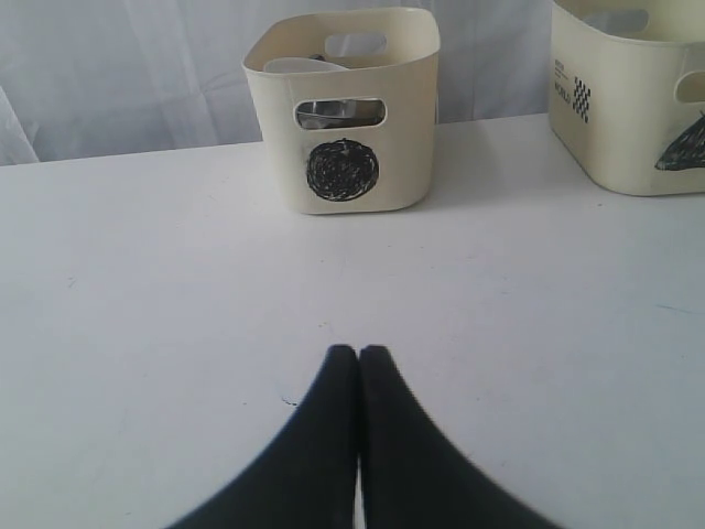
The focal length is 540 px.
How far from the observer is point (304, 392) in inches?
13.40

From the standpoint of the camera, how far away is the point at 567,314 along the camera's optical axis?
14.98 inches

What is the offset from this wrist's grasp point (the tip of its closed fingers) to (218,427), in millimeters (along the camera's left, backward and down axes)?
(80, -205, 79)

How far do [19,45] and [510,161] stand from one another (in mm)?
644

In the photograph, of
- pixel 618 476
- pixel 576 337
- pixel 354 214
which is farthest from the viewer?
pixel 354 214

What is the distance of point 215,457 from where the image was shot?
1.004ft

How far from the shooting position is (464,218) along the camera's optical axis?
50.4 centimetres

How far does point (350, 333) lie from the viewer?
1.260 feet

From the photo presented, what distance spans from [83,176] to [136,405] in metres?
0.426

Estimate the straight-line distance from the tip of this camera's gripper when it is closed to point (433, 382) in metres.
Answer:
0.230

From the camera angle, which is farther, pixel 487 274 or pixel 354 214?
pixel 354 214

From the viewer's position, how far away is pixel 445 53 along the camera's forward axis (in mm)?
729

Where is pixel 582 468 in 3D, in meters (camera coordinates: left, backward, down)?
(-0.118, -0.279, 0.117)

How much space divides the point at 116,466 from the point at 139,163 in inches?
18.41

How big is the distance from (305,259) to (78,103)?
0.488 meters

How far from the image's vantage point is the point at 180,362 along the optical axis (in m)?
0.376

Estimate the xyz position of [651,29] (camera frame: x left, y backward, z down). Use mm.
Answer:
(-348, -633, -244)

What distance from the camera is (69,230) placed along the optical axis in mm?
560

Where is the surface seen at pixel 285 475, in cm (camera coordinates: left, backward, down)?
(0.8, -7.0, 3.0)

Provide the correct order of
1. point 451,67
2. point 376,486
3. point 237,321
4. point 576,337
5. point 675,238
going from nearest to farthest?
point 376,486 < point 576,337 < point 237,321 < point 675,238 < point 451,67

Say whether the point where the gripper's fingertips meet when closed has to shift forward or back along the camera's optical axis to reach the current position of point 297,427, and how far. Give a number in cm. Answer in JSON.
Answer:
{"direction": "back", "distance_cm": 3.6}

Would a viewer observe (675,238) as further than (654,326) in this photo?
Yes

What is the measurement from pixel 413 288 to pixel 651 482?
0.199m

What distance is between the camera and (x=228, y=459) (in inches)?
11.99

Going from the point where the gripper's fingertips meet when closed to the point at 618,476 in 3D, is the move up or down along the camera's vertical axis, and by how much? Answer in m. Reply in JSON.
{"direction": "down", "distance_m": 0.086}

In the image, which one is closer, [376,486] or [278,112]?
[376,486]

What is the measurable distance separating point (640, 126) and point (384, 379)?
0.448m
